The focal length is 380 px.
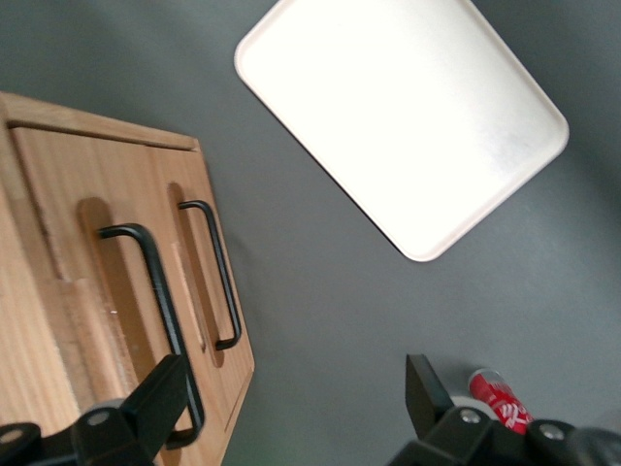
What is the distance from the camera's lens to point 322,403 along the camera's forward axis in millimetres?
580

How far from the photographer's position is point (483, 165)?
1.644 ft

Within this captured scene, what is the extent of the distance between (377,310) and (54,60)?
560 millimetres

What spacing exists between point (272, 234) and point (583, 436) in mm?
461

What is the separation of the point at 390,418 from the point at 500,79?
514 millimetres

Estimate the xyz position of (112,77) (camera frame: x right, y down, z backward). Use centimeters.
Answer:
(-27.2, -20.9, -49.5)

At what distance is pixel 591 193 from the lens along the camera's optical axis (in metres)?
0.503

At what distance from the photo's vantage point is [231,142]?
50.7 cm

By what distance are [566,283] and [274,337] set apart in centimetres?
42.9

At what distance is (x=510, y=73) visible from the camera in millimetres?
477

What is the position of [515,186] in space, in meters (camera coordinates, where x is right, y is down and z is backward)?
(0.273, -0.063, -0.505)

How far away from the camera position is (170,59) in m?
0.489

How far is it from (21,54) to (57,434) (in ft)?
1.919

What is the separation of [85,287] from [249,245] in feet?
1.011

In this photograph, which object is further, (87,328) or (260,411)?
(260,411)

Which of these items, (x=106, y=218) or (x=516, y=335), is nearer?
(x=106, y=218)

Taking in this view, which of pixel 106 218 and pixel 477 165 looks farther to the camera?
pixel 477 165

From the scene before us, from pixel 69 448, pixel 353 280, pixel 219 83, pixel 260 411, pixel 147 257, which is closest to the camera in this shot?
pixel 69 448

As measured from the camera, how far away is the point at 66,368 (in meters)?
0.206

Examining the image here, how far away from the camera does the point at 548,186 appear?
0.503m

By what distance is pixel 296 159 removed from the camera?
510 mm

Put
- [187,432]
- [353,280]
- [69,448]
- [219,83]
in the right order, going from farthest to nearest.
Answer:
[353,280] → [219,83] → [187,432] → [69,448]

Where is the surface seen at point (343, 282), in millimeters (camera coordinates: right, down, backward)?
(40, 70, -540)
